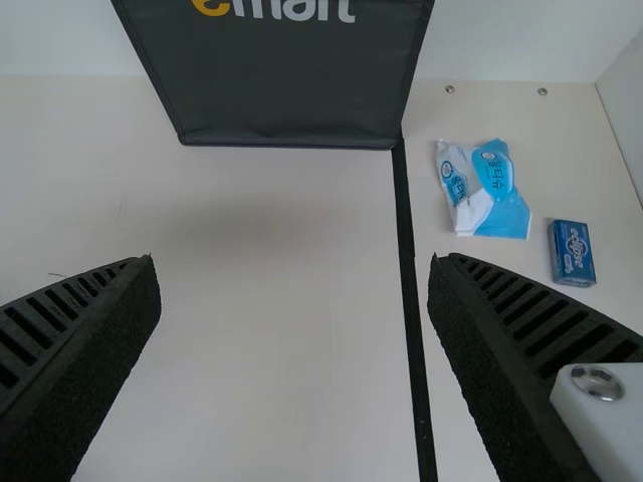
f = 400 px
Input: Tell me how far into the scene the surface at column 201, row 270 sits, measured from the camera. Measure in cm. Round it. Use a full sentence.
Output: From where the picture was taken, the surface at column 201, row 270 is about 46 cm away.
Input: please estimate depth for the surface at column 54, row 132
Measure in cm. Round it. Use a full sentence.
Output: The surface at column 54, row 132 has a depth from the camera of 54 cm.
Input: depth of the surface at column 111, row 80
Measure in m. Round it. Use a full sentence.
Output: The z-distance from the camera to the surface at column 111, row 80 is 0.58 m.
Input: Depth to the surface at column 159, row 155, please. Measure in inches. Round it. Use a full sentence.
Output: The depth of the surface at column 159, row 155 is 21 in.
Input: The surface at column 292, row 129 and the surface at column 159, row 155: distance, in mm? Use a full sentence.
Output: The real-world distance between the surface at column 292, row 129 and the surface at column 159, row 155 is approximately 182 mm.
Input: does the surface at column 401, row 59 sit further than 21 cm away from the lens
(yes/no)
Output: Yes.
